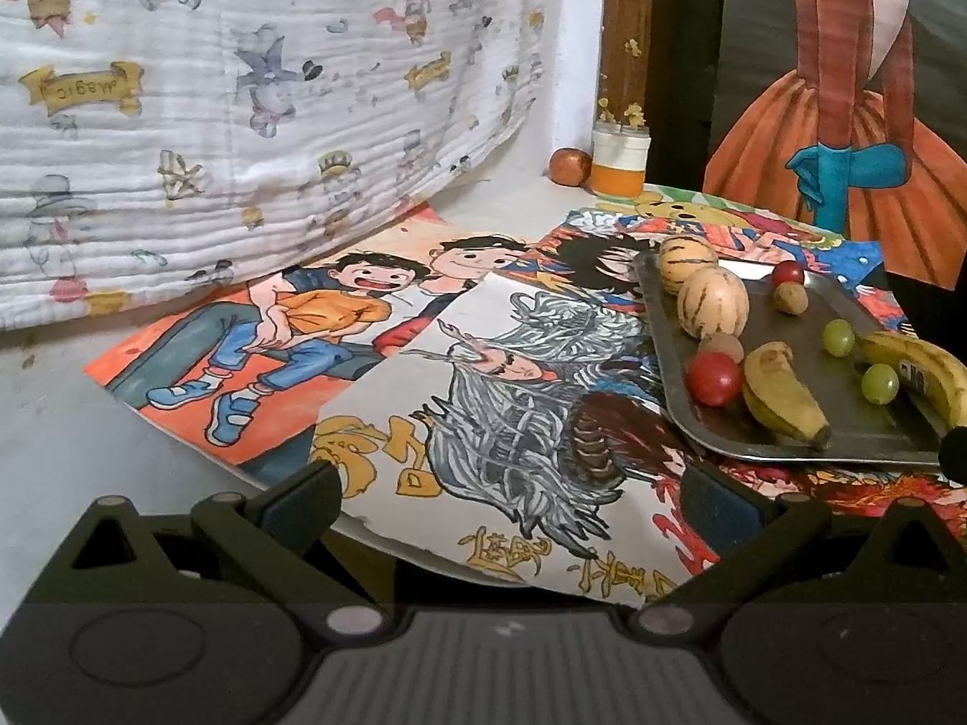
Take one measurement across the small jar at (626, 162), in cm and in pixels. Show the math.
True span ≈ 7.7 cm
Endpoints: (592, 160), (646, 164)
Apparent span = √((646 − 592)² + (164 − 160)²) = 54 px
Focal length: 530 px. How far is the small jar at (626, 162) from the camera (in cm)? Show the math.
Depth = focal length × true span ÷ apparent span = 530 × 7.7 ÷ 54 = 75.6 cm
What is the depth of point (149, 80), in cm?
21.4
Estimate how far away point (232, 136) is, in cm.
27.7
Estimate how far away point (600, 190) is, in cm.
74.3
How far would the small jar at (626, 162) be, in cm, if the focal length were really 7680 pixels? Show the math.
Depth = focal length × true span ÷ apparent span = 7680 × 7.7 ÷ 54 = 1095.1 cm
